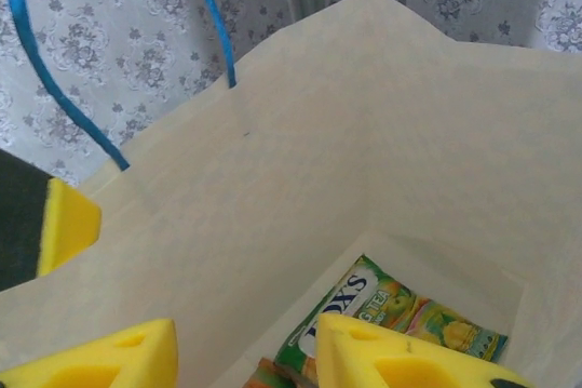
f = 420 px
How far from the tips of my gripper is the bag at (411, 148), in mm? 250
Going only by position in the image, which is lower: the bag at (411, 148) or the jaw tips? the jaw tips
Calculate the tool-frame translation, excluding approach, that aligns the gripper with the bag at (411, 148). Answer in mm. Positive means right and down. 123, 40
